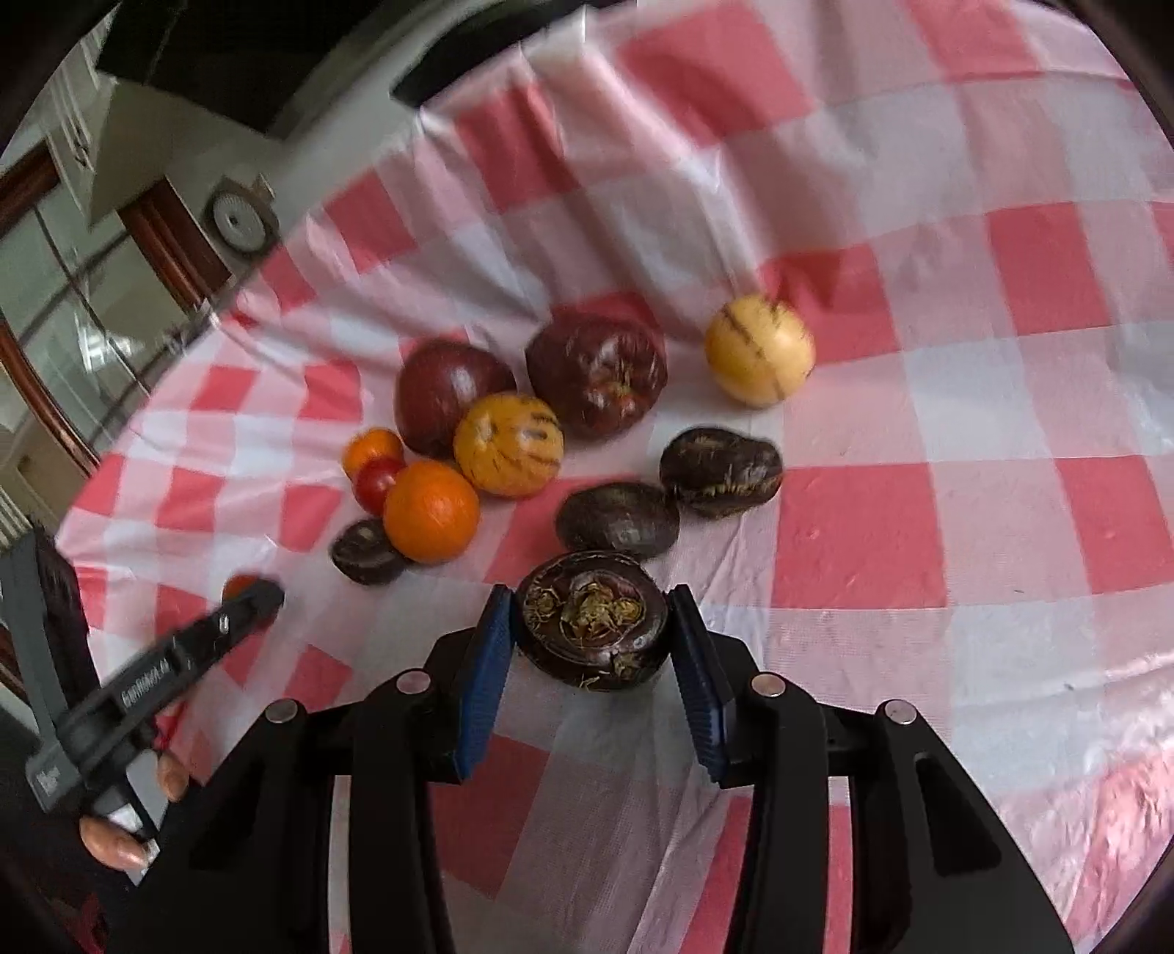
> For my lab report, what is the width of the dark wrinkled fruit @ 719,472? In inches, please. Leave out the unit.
1.6
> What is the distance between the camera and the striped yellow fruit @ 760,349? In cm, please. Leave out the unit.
15.8
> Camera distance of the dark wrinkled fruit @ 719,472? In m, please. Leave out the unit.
0.137
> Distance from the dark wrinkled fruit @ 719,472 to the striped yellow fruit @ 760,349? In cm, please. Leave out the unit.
5.8
